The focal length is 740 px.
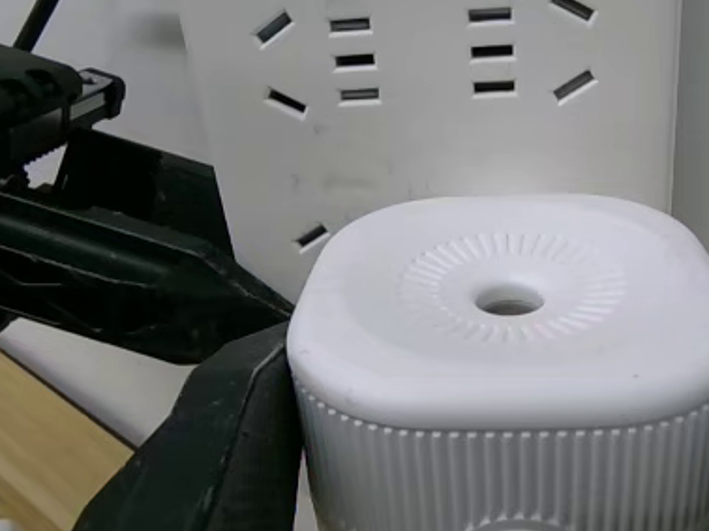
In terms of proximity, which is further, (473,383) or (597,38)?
(597,38)

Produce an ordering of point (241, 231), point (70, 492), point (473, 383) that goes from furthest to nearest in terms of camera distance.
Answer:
point (70, 492), point (241, 231), point (473, 383)

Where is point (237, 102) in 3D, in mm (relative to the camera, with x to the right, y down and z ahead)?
(-19, -27, 125)

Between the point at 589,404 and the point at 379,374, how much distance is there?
0.073ft

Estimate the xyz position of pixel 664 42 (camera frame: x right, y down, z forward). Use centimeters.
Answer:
(4.7, -3.4, 10.7)

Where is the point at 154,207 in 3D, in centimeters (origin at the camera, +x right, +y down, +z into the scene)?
(-4.5, -1.3, 17.3)

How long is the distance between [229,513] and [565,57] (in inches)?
3.25

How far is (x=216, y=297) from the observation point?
133 millimetres

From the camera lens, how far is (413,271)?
10.0 cm

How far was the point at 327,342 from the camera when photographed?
0.084 meters

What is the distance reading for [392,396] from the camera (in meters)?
0.077

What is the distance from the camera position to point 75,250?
0.462ft

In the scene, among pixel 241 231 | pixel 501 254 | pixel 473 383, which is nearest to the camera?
pixel 473 383

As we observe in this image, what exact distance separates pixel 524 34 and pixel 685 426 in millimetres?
65

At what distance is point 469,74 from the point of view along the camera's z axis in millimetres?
115

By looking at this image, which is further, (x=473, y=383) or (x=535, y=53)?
(x=535, y=53)

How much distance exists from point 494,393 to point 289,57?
2.74 inches

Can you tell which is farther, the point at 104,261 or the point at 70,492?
the point at 70,492

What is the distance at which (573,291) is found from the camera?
92 mm

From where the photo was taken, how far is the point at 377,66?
0.117 meters

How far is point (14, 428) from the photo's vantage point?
500mm

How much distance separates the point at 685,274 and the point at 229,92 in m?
0.078
